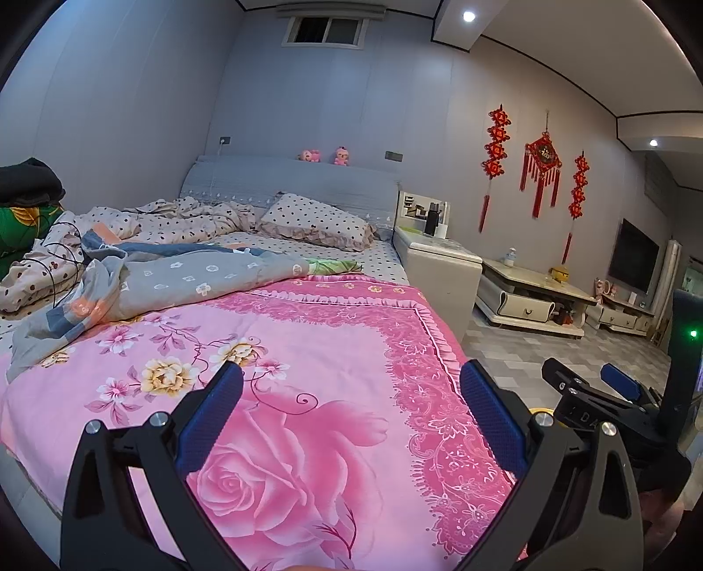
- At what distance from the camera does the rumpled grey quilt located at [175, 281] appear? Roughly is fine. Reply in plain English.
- It's about 0.7 meters away.
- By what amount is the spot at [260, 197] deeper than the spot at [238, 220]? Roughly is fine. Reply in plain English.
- 0.4 meters, approximately.
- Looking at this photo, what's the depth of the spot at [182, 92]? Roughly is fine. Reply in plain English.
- Roughly 1.6 meters from the viewpoint.
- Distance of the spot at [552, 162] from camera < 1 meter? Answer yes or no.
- no
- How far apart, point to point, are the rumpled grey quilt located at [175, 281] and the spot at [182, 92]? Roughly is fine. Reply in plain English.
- 2.2 meters
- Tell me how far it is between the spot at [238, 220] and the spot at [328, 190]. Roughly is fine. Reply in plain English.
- It's about 0.8 meters.
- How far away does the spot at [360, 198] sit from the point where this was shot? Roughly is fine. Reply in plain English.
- Maybe 2.1 meters.
